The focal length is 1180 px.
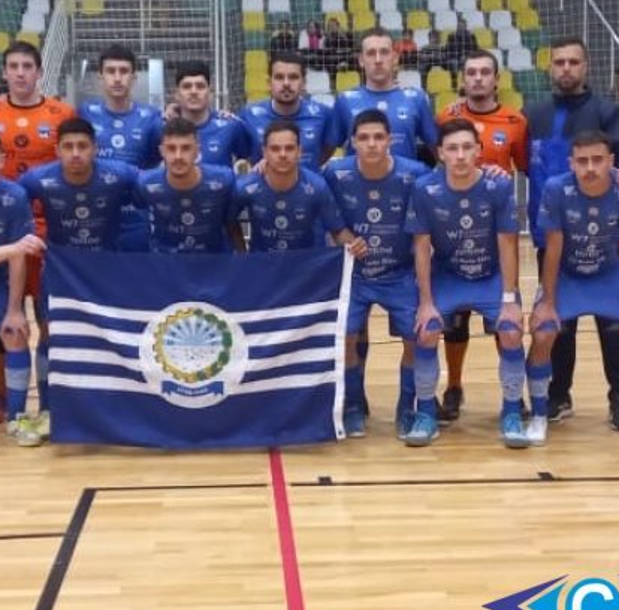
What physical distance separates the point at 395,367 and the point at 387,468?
218 cm

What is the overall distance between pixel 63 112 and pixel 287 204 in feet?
3.97

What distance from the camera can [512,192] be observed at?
5143 mm

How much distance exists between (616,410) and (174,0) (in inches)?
472

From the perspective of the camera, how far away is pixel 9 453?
5.06 metres

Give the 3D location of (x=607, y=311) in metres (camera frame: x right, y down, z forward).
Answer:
(1.29, 0.03, 5.17)

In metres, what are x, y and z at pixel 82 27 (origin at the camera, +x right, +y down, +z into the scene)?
(-3.03, -3.72, 15.71)

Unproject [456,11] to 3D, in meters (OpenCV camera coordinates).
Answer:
(2.08, -4.16, 16.80)

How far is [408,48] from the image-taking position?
50.4 feet

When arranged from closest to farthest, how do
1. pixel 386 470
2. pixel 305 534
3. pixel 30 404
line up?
pixel 305 534 < pixel 386 470 < pixel 30 404

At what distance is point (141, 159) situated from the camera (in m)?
5.66

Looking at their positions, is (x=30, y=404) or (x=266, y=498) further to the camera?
(x=30, y=404)

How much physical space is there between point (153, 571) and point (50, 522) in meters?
0.65

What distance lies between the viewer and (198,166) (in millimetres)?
5149

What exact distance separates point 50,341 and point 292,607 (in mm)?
2126

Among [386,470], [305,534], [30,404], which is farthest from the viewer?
[30,404]

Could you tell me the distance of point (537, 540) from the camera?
389cm

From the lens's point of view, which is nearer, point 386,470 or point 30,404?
point 386,470

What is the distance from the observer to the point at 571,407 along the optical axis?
18.9 ft

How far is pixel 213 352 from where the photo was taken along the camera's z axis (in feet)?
16.5

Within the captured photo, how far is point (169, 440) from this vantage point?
198 inches

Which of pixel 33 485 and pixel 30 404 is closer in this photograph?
pixel 33 485

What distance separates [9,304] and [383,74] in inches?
79.7
